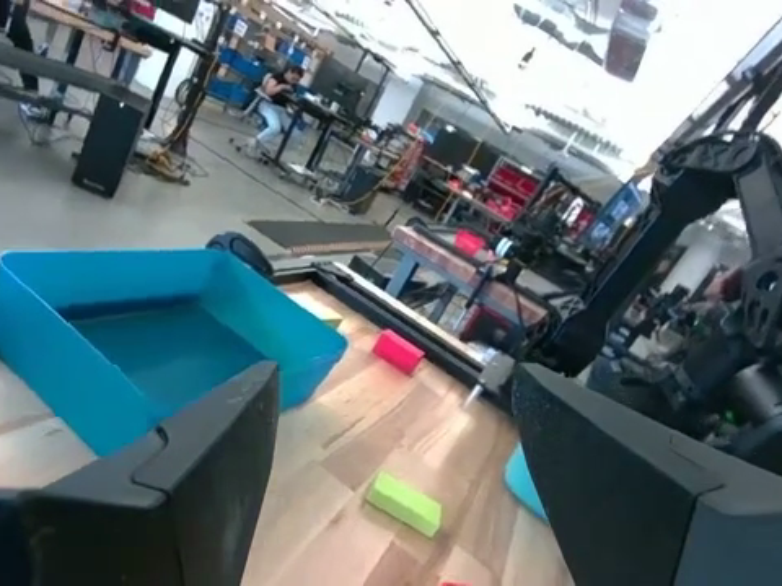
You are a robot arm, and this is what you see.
With the yellow-green block at (x=403, y=500) as the goal, is the required motion of the blue tray at (x=144, y=352) to the left or to the right in the image?
Right
To reach the yellow-green block at (x=403, y=500) in this image, which way should the blue tray at (x=144, y=352) go vertically?
Down
